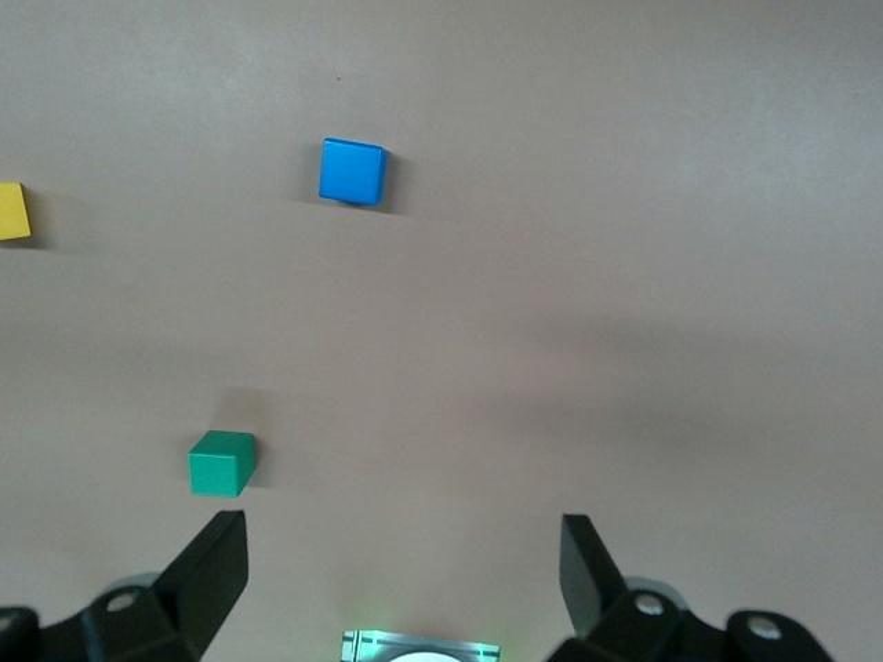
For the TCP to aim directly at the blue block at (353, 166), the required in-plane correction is six centimetres to the left and seventeen centimetres up.
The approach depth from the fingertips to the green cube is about thirty-six centimetres.
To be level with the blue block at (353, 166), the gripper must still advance thirty-one centimetres.
